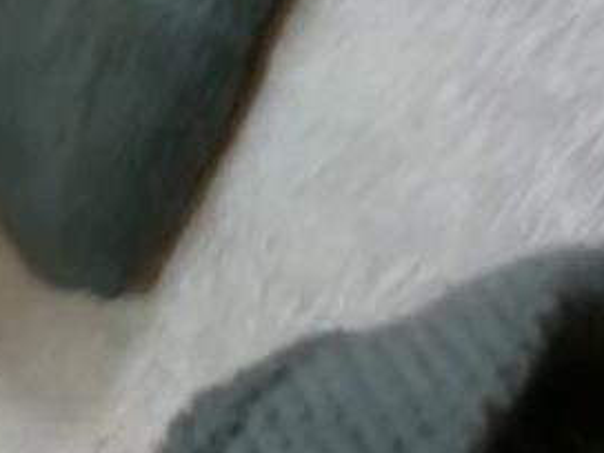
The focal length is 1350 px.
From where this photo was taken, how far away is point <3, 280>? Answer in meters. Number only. 0.386
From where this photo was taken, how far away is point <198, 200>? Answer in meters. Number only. 0.350
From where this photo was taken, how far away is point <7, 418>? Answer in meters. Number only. 0.371
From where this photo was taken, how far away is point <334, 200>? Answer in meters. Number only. 0.327
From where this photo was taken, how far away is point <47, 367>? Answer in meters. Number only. 0.366
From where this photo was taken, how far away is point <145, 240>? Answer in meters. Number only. 0.341
